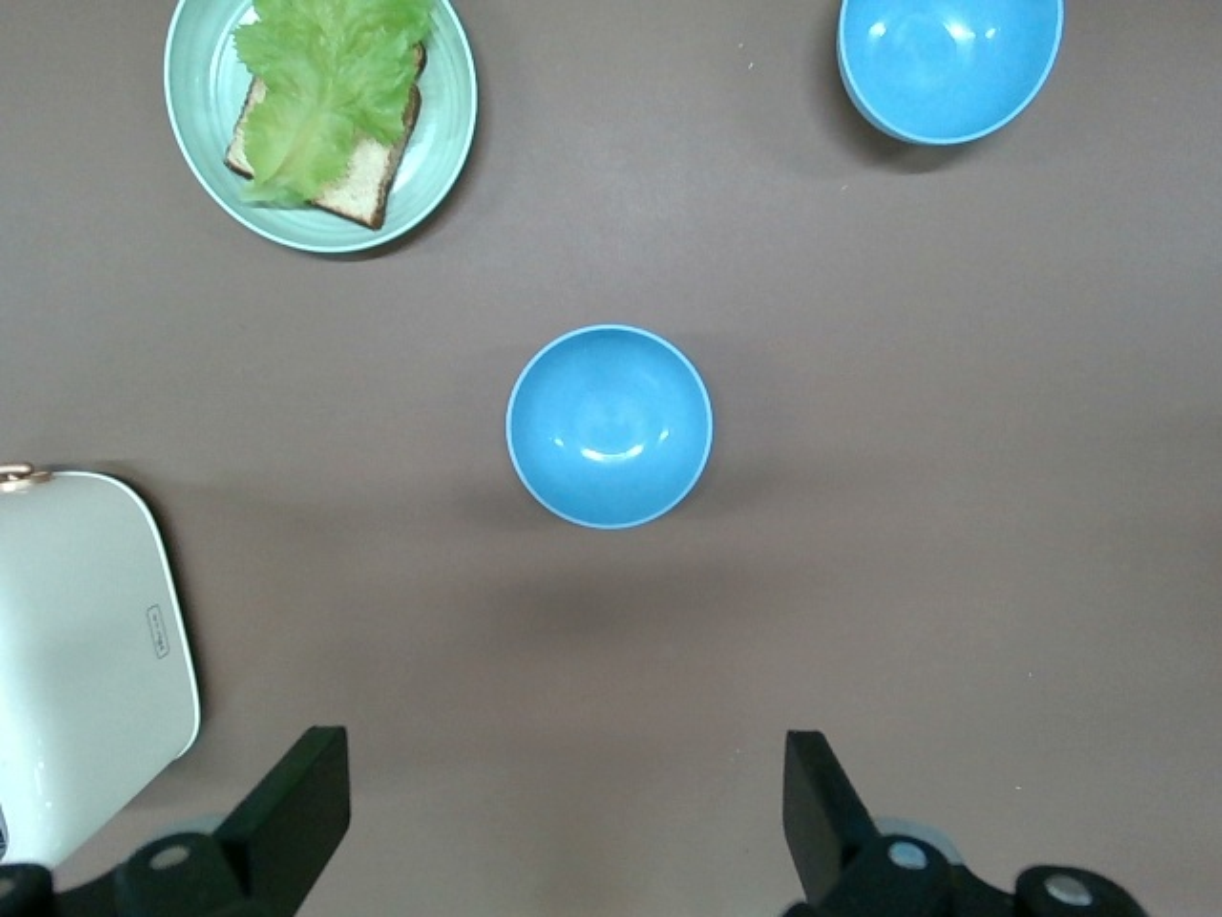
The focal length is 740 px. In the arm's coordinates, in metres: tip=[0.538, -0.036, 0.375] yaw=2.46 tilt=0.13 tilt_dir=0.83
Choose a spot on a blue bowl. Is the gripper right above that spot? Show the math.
Blue bowl: at (608, 419)
Spot straight below the gripper: (606, 444)
Error right in the image ≈ 0.002 m
Error up in the image ≈ 0.018 m
Image right, in the arm's axes = (cos(yaw), sin(yaw)) = (cos(2.46), sin(2.46)) = (-0.777, 0.630)
Image up, in the arm's axes = (-sin(yaw), cos(yaw)) = (-0.630, -0.777)
Move = error right × image right + error up × image up = 0.002 × (-0.777, 0.630) + 0.018 × (-0.630, -0.777) = (-0.013, -0.013) m
Goal = tip + move = (0.538, -0.036) + (-0.013, -0.013) = (0.525, -0.049) m
Distance to move = √((-0.013)² + (-0.013)²) = 0.018 m
Lined up (within 0.02 m)? 0.018 < 0.02, so yes
